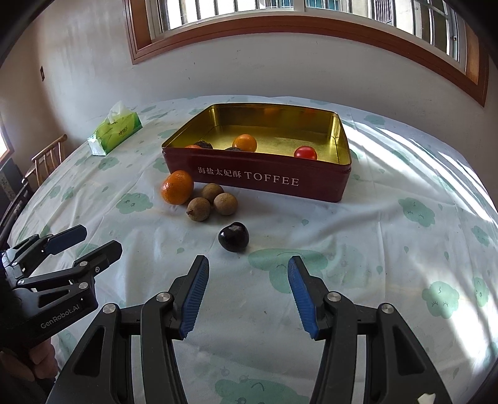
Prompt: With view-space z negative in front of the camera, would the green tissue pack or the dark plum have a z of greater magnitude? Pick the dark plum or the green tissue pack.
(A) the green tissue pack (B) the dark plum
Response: A

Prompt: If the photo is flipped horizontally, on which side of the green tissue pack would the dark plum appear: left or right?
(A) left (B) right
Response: A

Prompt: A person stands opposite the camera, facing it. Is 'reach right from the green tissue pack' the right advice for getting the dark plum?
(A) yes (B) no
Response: B

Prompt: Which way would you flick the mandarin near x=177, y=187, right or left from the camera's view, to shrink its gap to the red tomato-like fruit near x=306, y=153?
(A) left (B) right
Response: B

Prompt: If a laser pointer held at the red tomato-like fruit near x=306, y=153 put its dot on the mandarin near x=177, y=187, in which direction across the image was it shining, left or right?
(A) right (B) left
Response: B

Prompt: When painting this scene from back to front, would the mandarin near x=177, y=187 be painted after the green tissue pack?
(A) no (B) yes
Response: B

